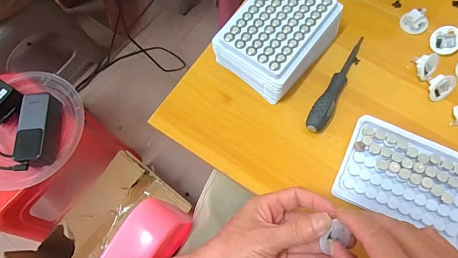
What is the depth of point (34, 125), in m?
0.598
